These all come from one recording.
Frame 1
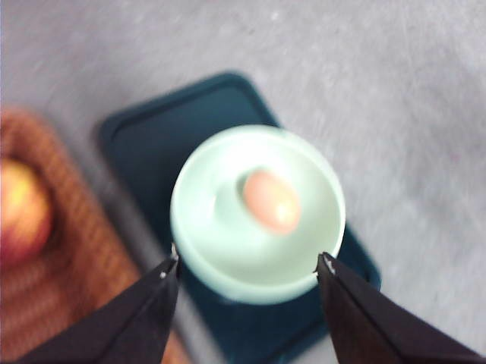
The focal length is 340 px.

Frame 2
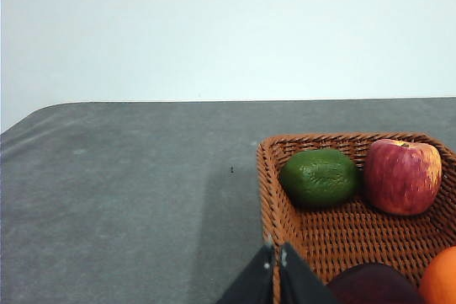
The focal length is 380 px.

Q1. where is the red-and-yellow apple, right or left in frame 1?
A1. left

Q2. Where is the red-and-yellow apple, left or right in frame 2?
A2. right

